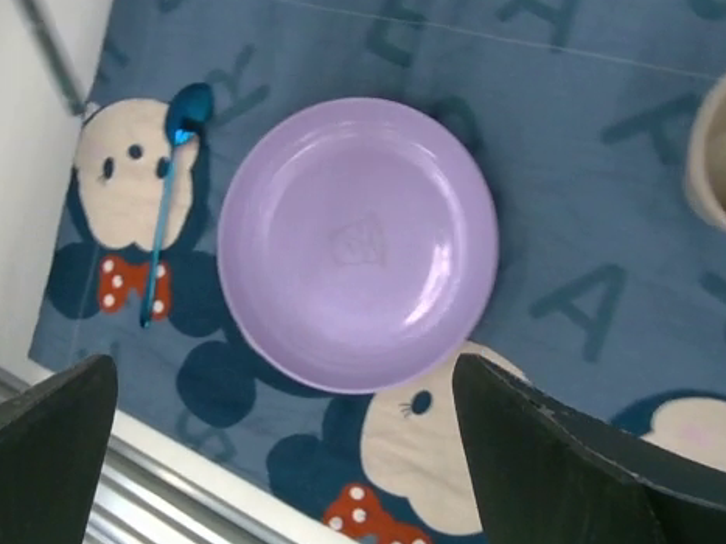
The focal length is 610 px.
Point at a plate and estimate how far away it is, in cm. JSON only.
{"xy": [358, 232], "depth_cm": 43.3}
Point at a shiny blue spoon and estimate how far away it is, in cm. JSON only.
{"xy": [193, 104], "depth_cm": 48.9}
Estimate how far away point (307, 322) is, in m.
0.451
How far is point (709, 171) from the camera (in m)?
0.346
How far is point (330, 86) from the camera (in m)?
0.441
